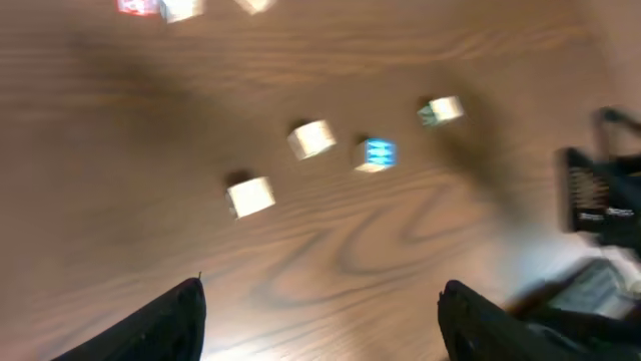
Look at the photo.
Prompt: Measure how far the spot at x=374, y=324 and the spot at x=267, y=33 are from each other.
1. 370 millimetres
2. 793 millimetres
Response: 1. 370 millimetres

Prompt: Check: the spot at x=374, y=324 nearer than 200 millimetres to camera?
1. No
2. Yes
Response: 1. No

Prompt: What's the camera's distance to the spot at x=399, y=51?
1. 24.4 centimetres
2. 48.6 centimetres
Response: 2. 48.6 centimetres

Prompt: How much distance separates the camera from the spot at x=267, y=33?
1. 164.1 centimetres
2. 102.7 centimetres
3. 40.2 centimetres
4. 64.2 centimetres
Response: 3. 40.2 centimetres

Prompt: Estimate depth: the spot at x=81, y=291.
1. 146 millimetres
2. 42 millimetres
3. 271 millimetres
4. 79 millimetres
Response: 3. 271 millimetres

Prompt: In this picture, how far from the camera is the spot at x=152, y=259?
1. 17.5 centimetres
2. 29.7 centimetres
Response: 2. 29.7 centimetres

